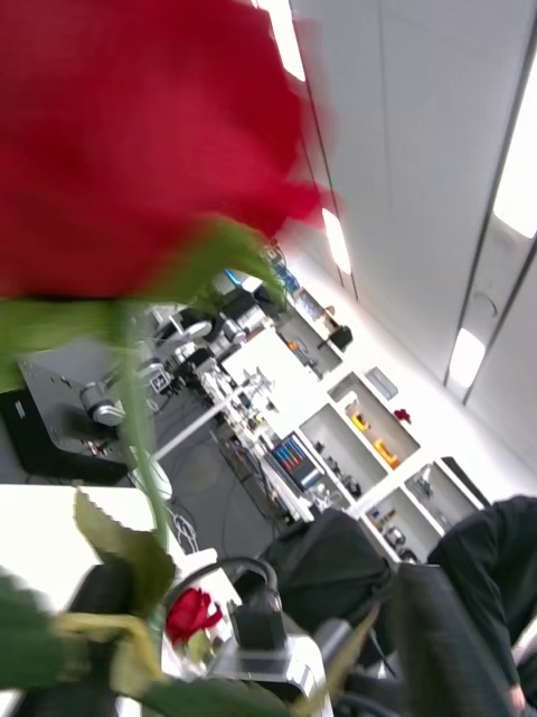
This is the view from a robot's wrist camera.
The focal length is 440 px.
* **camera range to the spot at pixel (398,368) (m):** 5.91
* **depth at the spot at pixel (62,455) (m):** 2.04
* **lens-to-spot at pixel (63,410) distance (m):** 2.26
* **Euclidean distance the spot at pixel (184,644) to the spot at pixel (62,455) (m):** 1.59
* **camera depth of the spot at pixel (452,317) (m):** 4.44
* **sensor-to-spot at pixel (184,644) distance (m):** 0.68
